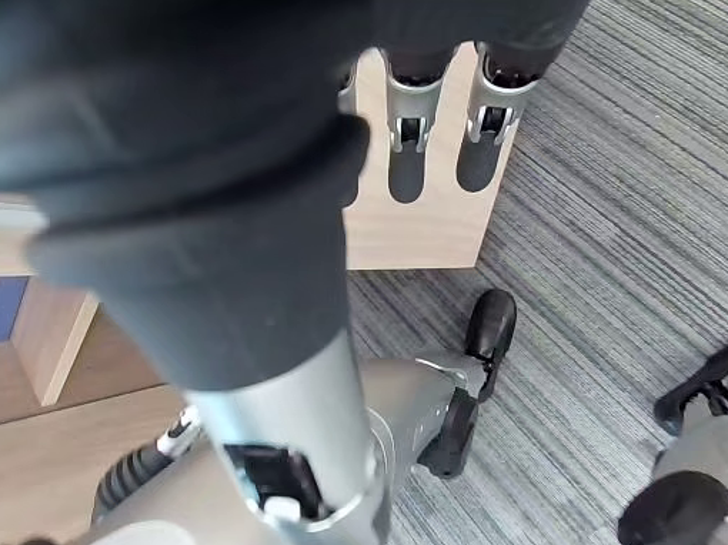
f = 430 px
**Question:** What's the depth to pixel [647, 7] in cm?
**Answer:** ~58.0cm

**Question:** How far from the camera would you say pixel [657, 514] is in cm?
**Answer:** ~29.5cm

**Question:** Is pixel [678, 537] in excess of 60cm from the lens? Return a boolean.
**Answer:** false

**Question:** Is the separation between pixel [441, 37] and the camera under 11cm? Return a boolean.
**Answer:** true

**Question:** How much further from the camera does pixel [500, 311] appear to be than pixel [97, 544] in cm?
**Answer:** ~50.1cm

